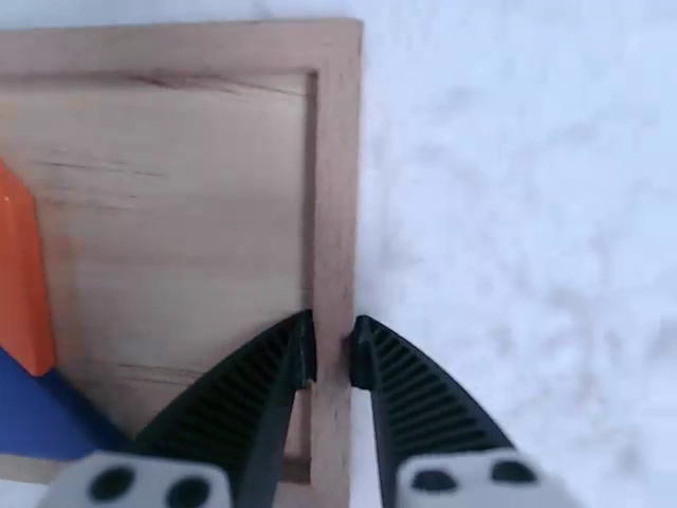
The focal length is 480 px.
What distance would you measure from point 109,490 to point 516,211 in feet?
0.305

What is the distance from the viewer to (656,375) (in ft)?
0.373

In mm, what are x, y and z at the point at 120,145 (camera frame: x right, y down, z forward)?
(-54, -26, 113)

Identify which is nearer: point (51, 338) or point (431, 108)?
point (431, 108)

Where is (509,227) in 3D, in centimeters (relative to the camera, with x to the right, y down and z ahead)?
(3.6, -0.6, 10.8)

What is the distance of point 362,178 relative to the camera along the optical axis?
109mm

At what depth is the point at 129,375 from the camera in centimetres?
13.0

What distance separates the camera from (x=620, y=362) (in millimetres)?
114

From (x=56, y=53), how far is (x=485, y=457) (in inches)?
4.65

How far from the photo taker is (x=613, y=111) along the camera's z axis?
99 mm

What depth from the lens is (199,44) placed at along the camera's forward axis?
0.100 meters

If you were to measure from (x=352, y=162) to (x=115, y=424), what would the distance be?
101 millimetres

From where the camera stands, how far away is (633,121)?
9.9cm

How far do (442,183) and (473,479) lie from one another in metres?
0.061

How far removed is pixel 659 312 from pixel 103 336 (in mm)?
139

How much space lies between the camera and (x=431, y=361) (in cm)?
10.5

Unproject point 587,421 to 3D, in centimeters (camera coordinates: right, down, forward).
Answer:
(5.9, 4.2, 11.9)

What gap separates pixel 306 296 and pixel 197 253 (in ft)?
0.093

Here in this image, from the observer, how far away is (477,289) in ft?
0.372

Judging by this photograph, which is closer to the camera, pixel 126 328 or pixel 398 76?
pixel 398 76

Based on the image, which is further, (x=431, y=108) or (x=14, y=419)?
(x=14, y=419)
